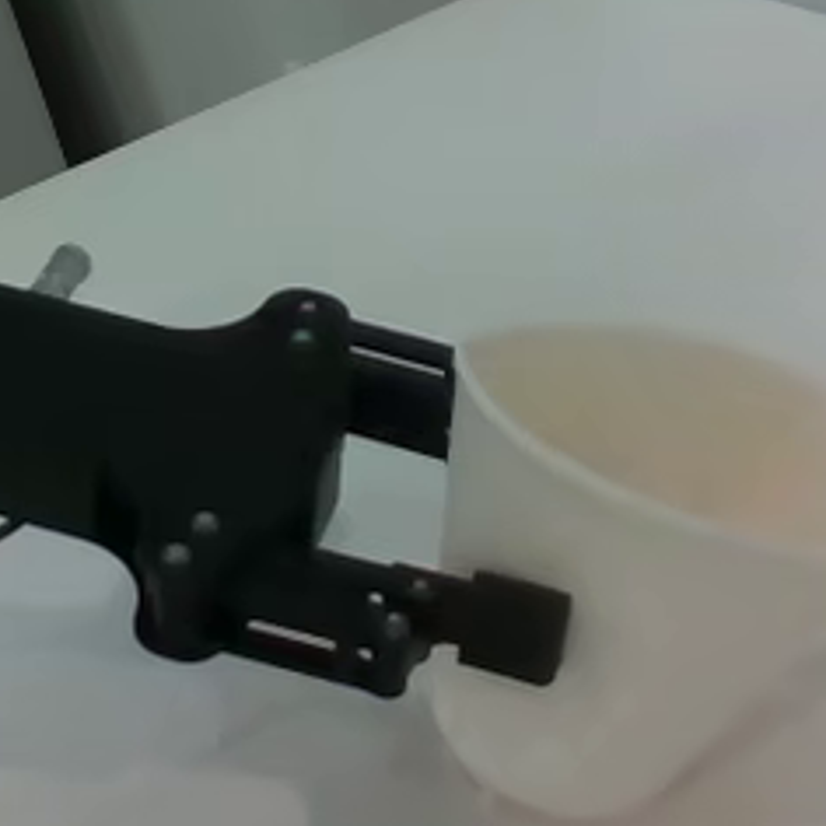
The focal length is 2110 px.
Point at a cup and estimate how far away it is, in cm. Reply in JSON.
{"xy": [670, 565], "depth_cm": 38.0}
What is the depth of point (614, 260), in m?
0.645
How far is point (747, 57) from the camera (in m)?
0.751
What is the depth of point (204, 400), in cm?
40.8
